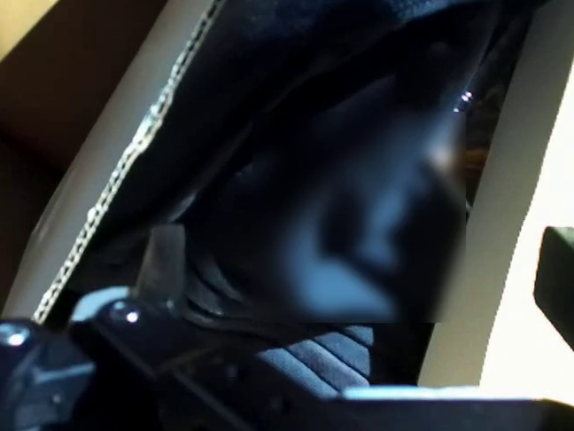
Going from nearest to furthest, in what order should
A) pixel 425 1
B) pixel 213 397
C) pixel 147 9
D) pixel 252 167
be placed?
pixel 213 397 < pixel 425 1 < pixel 252 167 < pixel 147 9

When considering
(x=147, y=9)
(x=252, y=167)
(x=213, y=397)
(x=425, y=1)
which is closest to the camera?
(x=213, y=397)

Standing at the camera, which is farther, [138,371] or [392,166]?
[392,166]

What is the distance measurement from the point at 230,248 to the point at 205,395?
170 millimetres

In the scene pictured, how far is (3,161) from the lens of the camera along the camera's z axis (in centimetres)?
43.8

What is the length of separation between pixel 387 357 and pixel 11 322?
0.235 metres

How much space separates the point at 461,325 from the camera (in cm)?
30.2

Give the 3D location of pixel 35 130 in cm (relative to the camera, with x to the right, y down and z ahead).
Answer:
(-17.2, -5.8, 43.3)

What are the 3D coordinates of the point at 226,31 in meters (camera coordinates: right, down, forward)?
(-0.018, -0.054, 0.187)

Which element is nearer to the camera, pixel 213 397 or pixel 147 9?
pixel 213 397

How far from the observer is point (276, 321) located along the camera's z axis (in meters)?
0.290

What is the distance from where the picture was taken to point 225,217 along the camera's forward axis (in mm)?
251

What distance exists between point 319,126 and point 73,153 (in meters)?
0.256

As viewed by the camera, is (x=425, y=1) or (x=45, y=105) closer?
(x=425, y=1)

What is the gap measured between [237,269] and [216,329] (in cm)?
3.6

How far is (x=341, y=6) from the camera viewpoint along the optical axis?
0.180 meters

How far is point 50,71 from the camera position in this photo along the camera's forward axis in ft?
1.389

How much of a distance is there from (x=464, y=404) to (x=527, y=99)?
22.5cm

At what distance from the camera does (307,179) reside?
244mm

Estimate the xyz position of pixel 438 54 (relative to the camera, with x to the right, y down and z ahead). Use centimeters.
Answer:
(5.2, -5.6, 22.6)

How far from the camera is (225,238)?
25.5cm

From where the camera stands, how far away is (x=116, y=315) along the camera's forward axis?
0.370 feet

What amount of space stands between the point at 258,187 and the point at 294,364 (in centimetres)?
10.2
